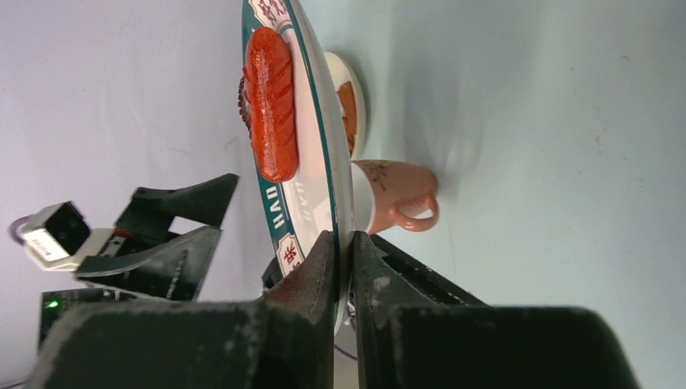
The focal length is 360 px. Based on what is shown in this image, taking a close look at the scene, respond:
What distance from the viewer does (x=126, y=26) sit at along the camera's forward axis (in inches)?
23.47

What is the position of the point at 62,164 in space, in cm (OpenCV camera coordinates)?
(-47.5, -5.1, 60.3)

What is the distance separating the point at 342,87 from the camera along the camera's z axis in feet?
1.685

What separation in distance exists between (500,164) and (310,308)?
12.33 inches

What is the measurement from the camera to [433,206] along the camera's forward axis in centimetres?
37.8

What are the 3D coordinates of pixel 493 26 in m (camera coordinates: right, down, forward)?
(0.137, -0.154, 0.323)

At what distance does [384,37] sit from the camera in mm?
455

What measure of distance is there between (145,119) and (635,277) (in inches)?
28.36

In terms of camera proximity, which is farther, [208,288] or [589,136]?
[208,288]

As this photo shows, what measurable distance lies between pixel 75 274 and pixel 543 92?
0.413 meters

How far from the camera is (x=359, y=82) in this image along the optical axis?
1.688 feet

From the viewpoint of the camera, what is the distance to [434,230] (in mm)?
426

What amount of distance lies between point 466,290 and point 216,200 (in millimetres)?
294

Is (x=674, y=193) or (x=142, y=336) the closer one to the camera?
(x=142, y=336)

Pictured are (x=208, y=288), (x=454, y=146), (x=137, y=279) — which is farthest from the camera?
(x=208, y=288)

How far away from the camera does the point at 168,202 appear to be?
1.285 ft

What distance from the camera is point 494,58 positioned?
12.87 inches

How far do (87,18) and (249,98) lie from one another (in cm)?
54.5

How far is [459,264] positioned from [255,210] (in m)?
0.529

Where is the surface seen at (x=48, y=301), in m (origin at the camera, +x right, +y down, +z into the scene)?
(-0.283, 0.103, 0.343)

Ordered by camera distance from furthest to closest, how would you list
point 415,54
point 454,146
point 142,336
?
point 415,54 > point 454,146 > point 142,336

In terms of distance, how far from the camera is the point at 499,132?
1.098 ft
